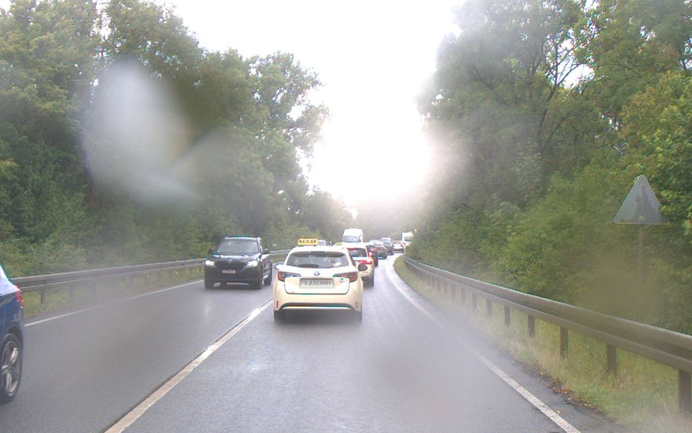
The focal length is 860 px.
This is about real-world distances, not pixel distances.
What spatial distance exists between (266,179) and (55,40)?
32254 mm

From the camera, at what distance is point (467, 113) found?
30.8 m

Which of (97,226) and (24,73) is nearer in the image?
(24,73)

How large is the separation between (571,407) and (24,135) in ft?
83.4

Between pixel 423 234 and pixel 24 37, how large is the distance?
31.7 meters

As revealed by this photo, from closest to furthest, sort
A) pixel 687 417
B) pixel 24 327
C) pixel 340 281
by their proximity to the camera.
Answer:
pixel 687 417 < pixel 24 327 < pixel 340 281

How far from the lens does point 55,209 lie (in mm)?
30320

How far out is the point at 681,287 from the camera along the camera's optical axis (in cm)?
1297

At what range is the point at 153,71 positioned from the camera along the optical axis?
44.1m

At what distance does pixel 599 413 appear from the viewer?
26.0 feet

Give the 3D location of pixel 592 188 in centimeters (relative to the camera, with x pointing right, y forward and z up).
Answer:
(633, 2224, 69)

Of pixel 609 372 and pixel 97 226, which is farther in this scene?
pixel 97 226

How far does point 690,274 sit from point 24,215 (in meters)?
21.9

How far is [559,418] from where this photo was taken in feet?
25.0

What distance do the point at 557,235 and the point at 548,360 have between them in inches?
418

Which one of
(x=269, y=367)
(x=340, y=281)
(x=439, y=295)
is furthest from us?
(x=439, y=295)

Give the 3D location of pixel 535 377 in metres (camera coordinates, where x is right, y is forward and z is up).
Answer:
(2.25, 10.20, -1.82)

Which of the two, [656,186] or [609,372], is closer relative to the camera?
[609,372]

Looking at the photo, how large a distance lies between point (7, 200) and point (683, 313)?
21.9 m

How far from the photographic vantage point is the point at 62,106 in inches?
1201

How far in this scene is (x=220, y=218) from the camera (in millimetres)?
59466

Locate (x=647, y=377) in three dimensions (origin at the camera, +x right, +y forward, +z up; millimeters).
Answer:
(3566, 10172, -1813)

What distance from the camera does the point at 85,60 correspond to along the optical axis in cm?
3251
